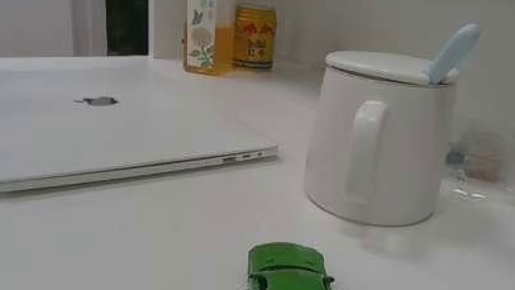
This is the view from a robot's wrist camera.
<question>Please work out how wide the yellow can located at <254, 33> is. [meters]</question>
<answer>0.054 meters.</answer>
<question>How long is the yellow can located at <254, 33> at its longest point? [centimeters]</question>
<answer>8.4 centimeters.</answer>
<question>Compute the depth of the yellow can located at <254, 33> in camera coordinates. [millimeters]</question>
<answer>695 millimeters.</answer>
